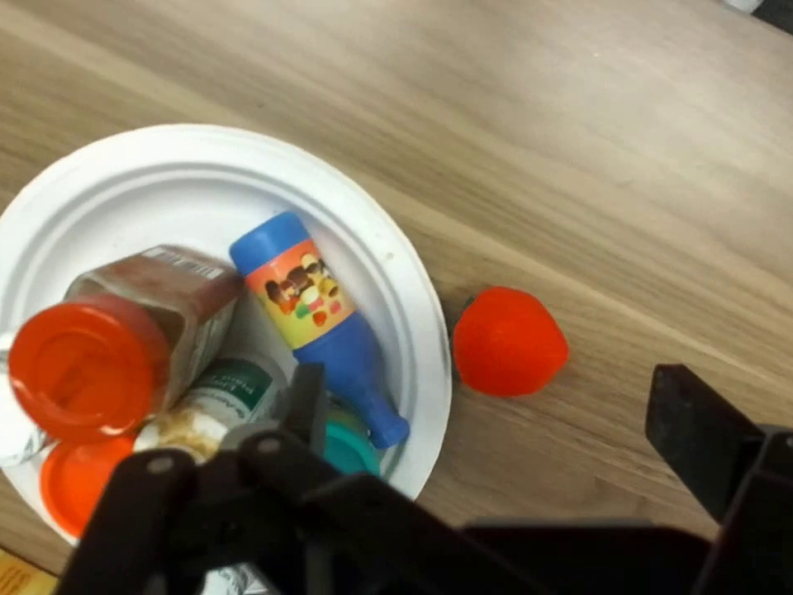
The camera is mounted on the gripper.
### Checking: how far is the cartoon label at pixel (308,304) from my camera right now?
The picture puts the cartoon label at pixel (308,304) at a depth of 24.5cm.

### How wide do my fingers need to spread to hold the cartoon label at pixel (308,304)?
The breadth of the cartoon label at pixel (308,304) is about 3.1cm.

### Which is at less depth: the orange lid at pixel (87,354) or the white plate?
Measured from the camera, the closer of the orange lid at pixel (87,354) and the white plate is the orange lid.

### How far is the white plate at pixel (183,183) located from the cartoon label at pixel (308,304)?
The distance from the white plate at pixel (183,183) to the cartoon label at pixel (308,304) is 7.7cm.

